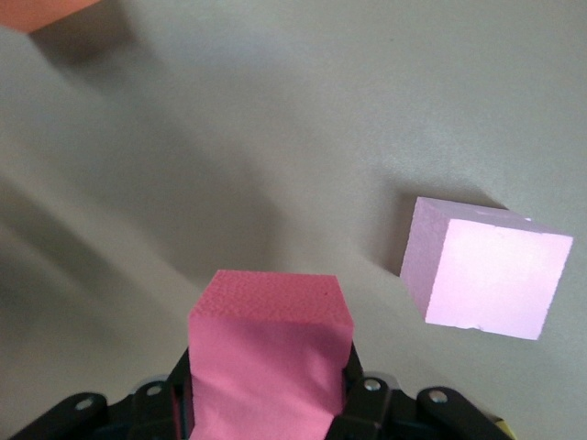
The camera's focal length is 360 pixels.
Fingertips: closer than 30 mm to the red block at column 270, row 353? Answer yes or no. no
